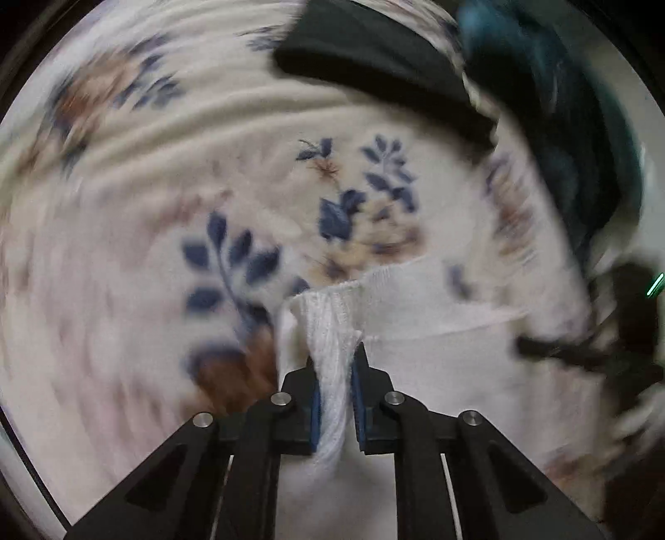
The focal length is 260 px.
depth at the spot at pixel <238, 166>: 15.9cm
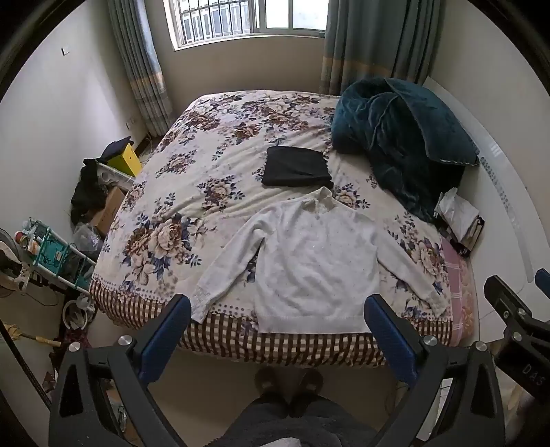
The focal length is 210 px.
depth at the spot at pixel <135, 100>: 145.5cm
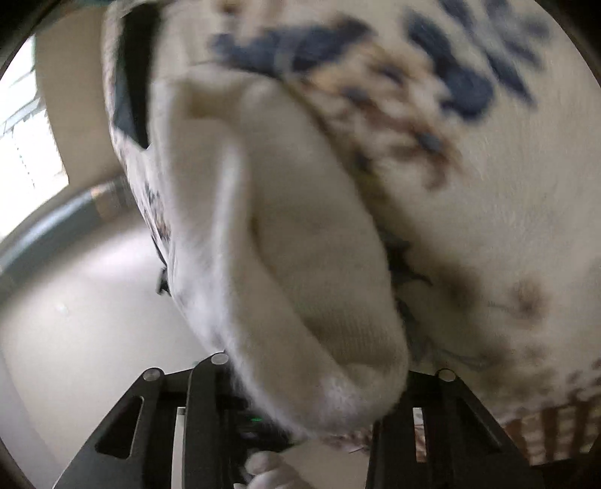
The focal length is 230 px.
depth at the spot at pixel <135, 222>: 159.1cm
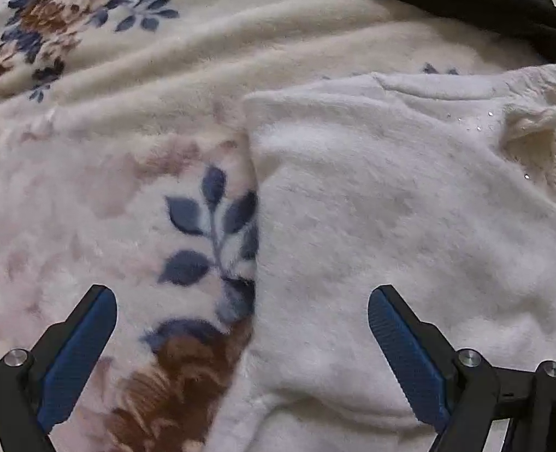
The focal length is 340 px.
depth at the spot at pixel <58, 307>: 16.8cm
